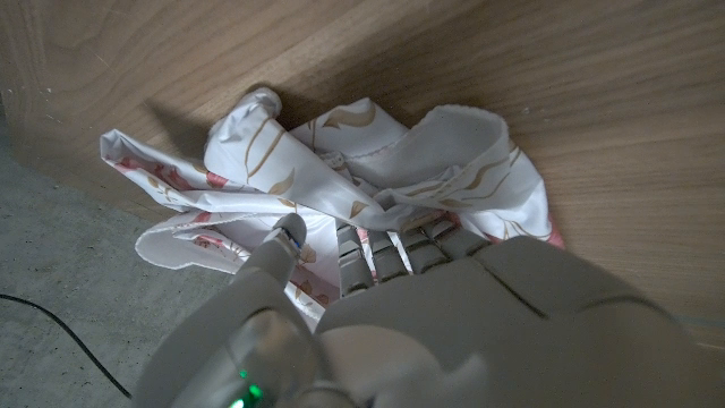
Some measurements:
### What depth does the camera see the spot at column 154, row 96 at?
168 millimeters

### Report the point-to-point distance between the spot at column 130, row 334 and the cloth seen at column 339, row 186.
1092 millimeters

### Quick one: depth of the cloth seen at column 339, row 186?
117 millimeters

### How far into the scene is the spot at column 500, row 91, counting from the camera?
100 millimeters

### How far is the spot at column 555, row 181 from me, looking through this camera?
128 millimeters

### How far back from the lens is the spot at column 137, row 73?
155 millimeters

